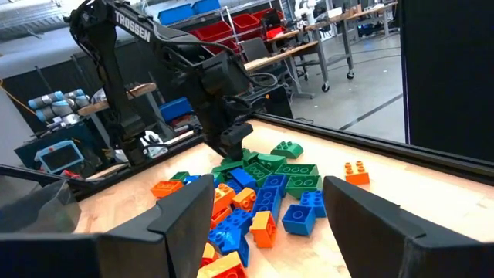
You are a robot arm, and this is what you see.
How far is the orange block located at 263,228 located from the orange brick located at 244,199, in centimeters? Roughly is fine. 8cm.
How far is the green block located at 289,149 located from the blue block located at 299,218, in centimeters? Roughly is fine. 20cm.
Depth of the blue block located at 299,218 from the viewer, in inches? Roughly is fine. 12in.
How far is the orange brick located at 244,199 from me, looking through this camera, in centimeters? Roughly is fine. 37cm.
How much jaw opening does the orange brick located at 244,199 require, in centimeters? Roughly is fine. 3cm.
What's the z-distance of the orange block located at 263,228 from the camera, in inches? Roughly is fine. 12in.
